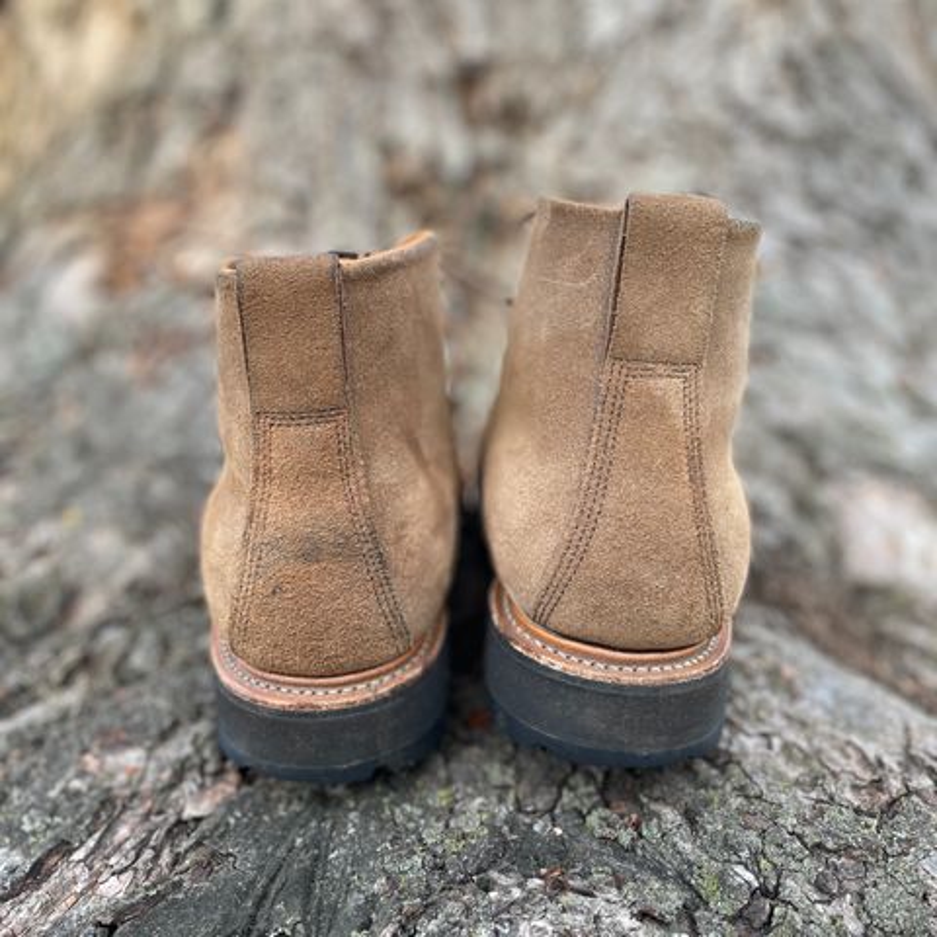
Does the leather pull loop at pixel 668,278 fit in 1 cm of space side to side? Return a boolean. Answer: false
I'd like the real length of the leather pull loop at pixel 668,278, please. Answer: around 5.0 cm
Please report the distance between the lens and the tan suede boot at pixel 619,481. Answer: around 40.9 cm
depth of the black rubber outsole at pixel 604,711 Answer: around 41.0 cm
